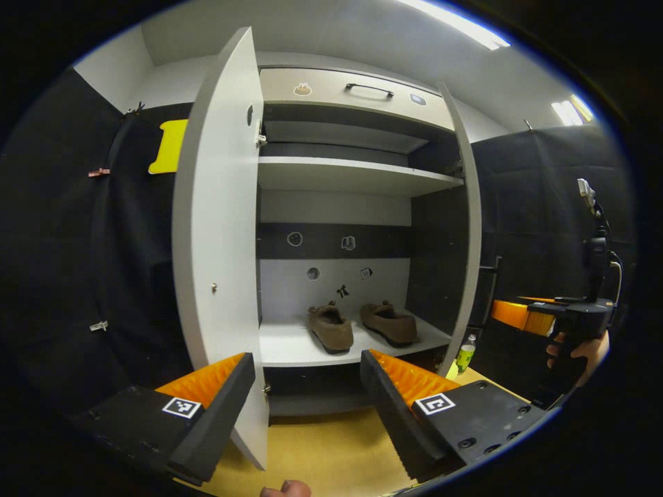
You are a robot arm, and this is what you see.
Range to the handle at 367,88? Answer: 407 millimetres
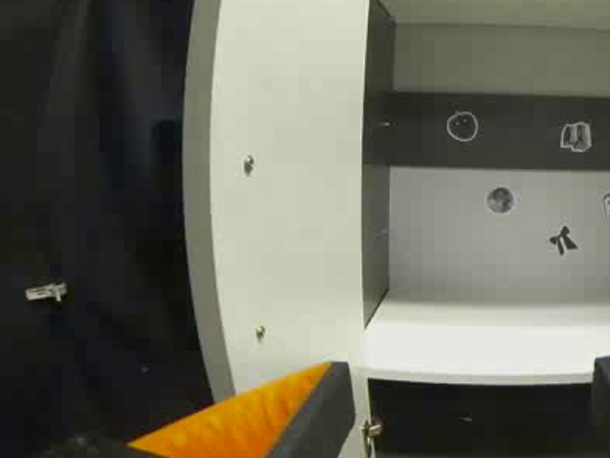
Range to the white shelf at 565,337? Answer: 506 millimetres
